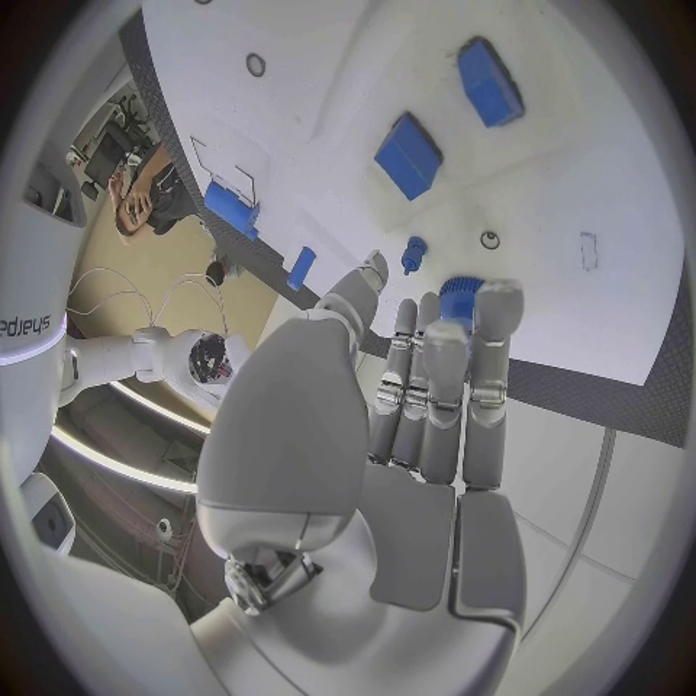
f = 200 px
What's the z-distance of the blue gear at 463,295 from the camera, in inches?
4.7in.
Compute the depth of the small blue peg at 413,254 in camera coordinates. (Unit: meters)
0.117m.
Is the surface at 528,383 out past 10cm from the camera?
Yes.
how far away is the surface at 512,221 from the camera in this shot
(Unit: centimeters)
6.7cm.
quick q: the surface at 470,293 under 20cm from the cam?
Yes.
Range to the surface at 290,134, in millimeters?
86mm.
